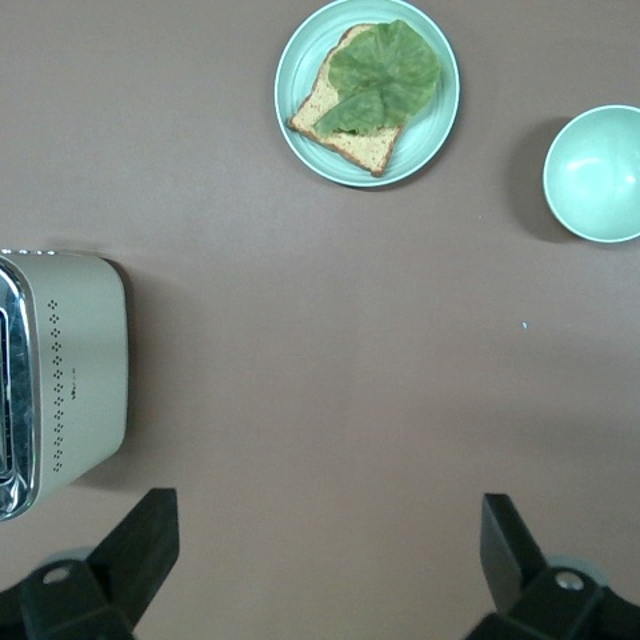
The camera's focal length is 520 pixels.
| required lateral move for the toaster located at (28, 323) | Left. |
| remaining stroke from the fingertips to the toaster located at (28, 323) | 29.3 cm. |
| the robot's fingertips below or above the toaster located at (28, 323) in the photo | Below. |
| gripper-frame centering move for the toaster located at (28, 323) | Left: 28.6 cm and up: 3.9 cm. |
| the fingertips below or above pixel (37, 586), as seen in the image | Above. |
